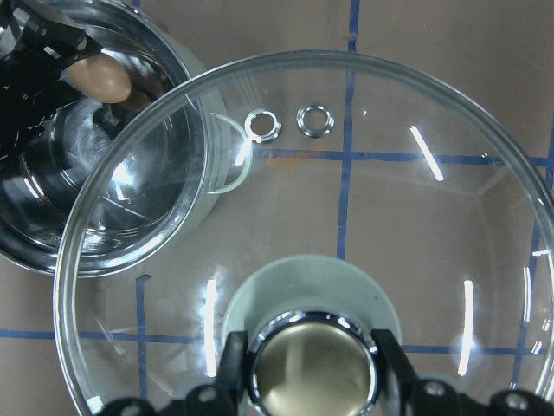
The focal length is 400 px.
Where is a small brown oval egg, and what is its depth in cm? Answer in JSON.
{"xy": [97, 75], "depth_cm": 35.9}
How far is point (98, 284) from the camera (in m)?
0.49
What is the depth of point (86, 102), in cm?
41.8
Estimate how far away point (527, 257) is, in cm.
47.0
